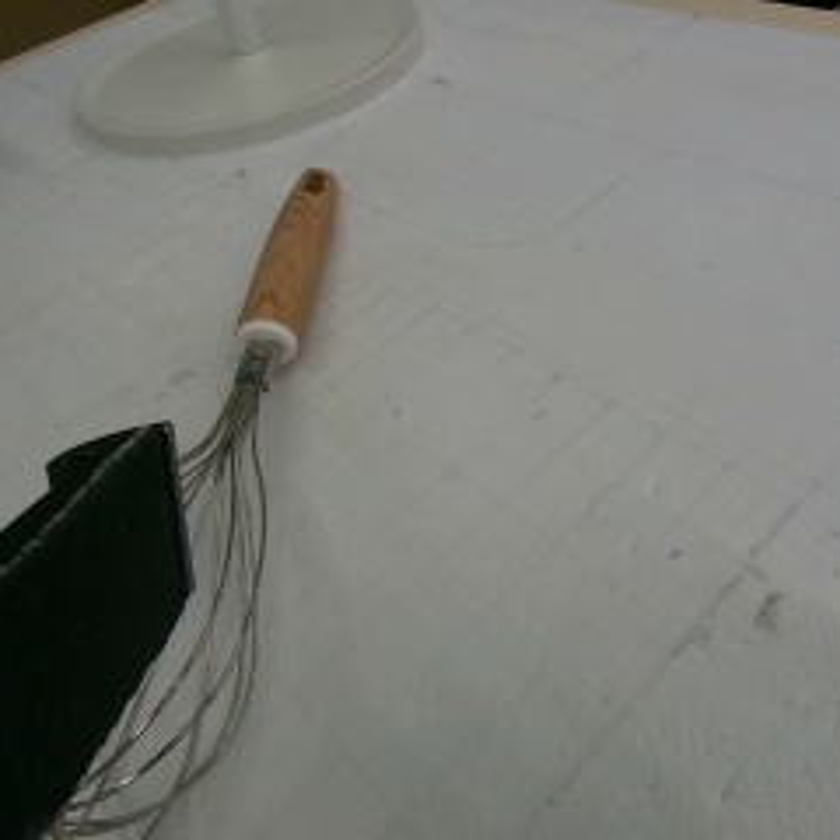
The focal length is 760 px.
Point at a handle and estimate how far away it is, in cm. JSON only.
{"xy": [292, 260], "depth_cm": 27.0}
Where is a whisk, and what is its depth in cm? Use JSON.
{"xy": [180, 726], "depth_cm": 17.0}
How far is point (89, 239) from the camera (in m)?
0.34
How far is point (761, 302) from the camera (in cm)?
23.3
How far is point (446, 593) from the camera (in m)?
0.18
